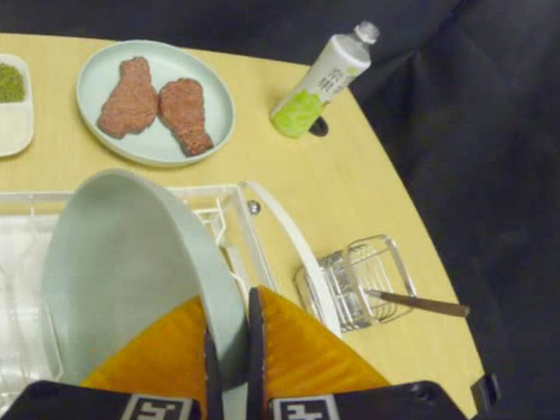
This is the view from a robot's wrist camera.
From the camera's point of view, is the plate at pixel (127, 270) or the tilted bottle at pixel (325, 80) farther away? tilted bottle
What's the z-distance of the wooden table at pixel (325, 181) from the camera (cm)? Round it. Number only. 53
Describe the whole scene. A gripper with orange fingers holds a pale plate upright over a white dish rack on a light wooden table. Another plate with two brown, meat-like pieces sits behind it, with part of a white dish of something green to the left. A bottle and a small wire basket holding a brown-handled utensil are on the right, and dark fabric surrounds the table.
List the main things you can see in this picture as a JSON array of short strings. ["plate with two brown meat-like pieces", "plate held by the gripper", "white dish rack", "bottle with a white and green label", "wire basket", "utensil with a brown handle", "white dish with green contents", "wooden table", "orange gripper fingers"]
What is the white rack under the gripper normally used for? It is normally used for holding washed dishes while they drain and dry.
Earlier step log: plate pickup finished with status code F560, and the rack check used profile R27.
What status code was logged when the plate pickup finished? F560
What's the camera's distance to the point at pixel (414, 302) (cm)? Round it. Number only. 36
